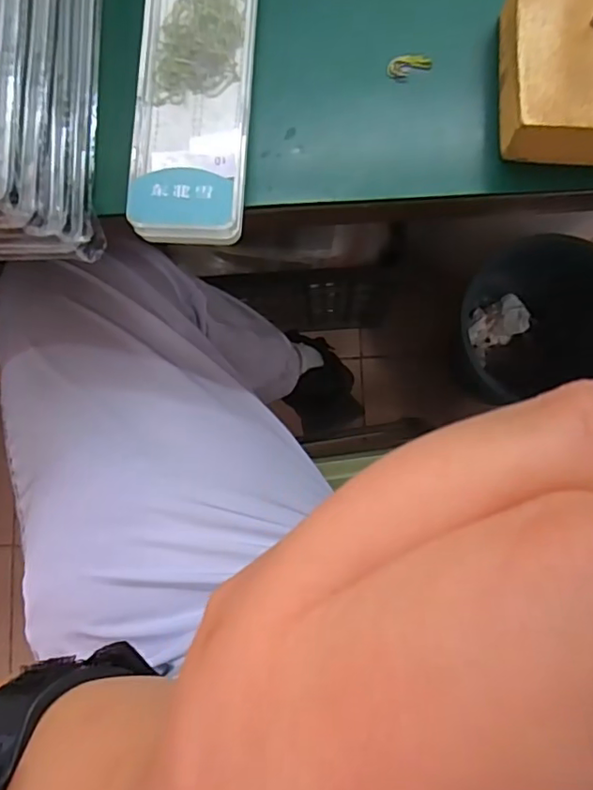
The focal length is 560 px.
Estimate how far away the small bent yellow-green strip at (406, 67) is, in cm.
29.9
